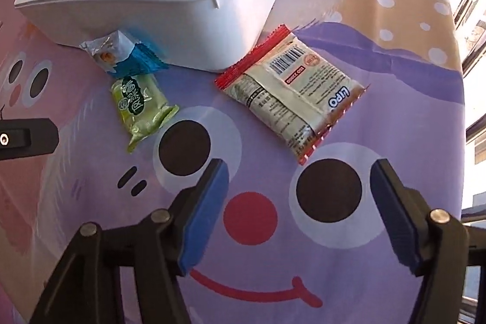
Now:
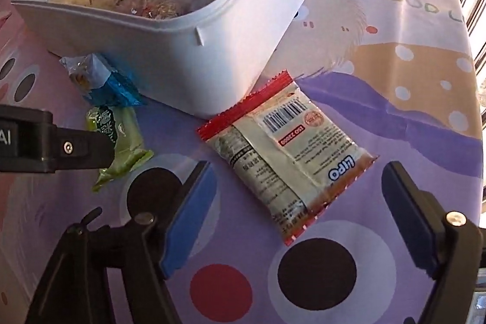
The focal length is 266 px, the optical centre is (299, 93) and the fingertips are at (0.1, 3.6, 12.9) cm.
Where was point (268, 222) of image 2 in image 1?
[283, 148]
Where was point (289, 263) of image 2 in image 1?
[305, 183]
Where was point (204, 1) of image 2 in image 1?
out of view
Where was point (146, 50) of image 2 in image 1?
[165, 21]
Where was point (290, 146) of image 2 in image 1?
[295, 84]
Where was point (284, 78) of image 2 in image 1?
[283, 30]
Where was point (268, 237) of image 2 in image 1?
[284, 162]
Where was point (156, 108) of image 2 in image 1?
[174, 70]
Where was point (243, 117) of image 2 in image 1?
[253, 65]
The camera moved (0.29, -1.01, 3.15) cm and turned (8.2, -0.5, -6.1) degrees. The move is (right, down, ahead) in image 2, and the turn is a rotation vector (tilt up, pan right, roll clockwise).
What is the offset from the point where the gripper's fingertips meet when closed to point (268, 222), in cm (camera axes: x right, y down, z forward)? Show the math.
In image 1: (283, 148)
Lens distortion: too large to triangulate
Depth by eye ~ 12.9 cm
Right of the camera ~ -1.6 cm
Down from the camera ~ 6.8 cm
Offset = (right, down, depth) - fingertips = (-1.6, 6.8, 12.9) - (0.1, 3.6, 12.9) = (-1.7, 3.2, 0.0) cm
Between the fingers? no
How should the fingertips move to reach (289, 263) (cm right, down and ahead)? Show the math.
In image 1: (305, 183)
Lens distortion: too large to triangulate
Depth by eye ~ 11.6 cm
Right of the camera ~ -0.5 cm
Down from the camera ~ 8.7 cm
Offset = (right, down, depth) - fingertips = (-0.5, 8.7, 11.6) - (0.1, 3.6, 12.9) = (-0.6, 5.1, -1.3) cm
Between the fingers? no
